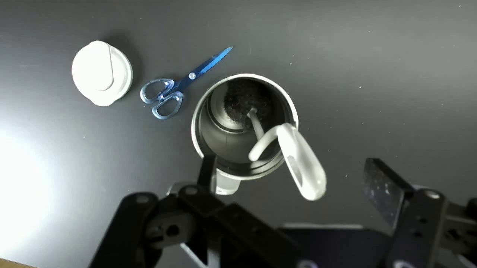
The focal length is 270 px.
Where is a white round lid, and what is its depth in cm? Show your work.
Position in the image: (101, 69)
Endpoints: (83, 94), (120, 51)
Span in pixels = √((120 − 83)² + (94 − 51)²) = 57 px
Actual span ≈ 8.8 cm
Distance from the camera = focal length × actual span ÷ span in pixels = 270 × 8.8 ÷ 57 = 41.7 cm
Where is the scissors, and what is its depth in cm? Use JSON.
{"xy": [173, 91], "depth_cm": 43.2}
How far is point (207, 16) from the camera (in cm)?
41.6
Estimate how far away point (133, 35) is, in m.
0.417
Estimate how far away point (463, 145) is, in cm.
47.6
